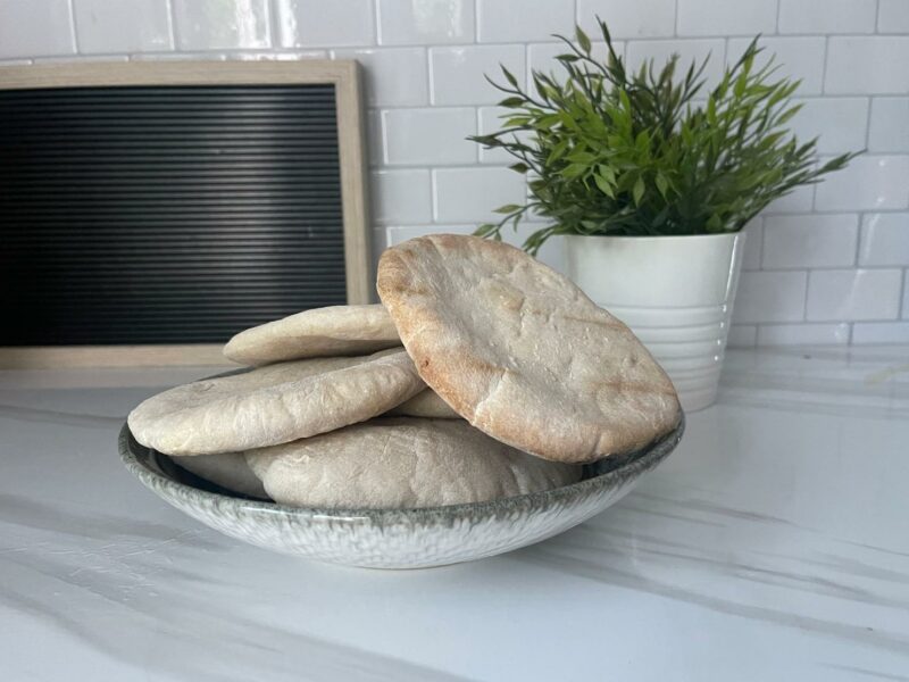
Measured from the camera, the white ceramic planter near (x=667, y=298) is 69.6 cm away.
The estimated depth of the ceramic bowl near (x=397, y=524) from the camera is 41.0 cm.
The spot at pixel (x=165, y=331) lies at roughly 94.3 cm from the camera.
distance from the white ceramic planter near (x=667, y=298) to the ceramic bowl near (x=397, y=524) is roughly 35.4 cm
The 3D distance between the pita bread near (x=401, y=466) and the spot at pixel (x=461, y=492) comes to 3.0 cm.
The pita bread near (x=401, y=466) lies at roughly 44.1 cm from the camera.
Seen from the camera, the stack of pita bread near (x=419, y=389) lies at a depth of 46.6 cm.
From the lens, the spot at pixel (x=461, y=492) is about 44.2 cm away.
